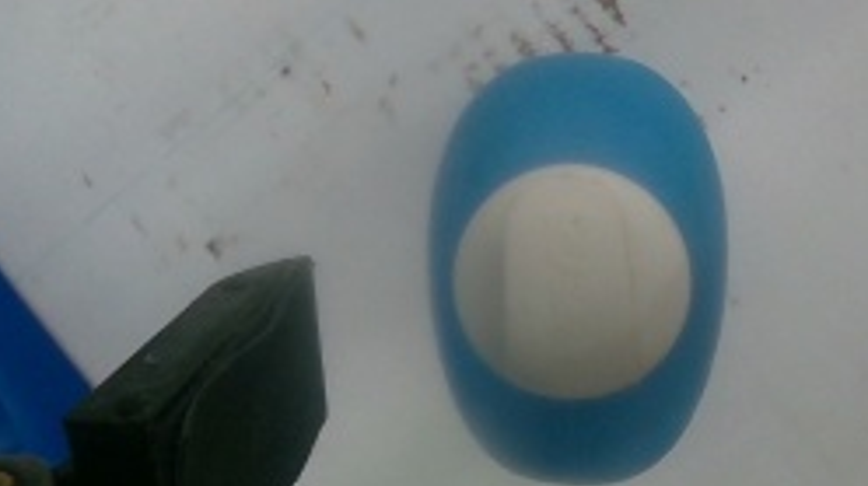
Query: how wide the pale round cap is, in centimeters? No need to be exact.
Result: 3
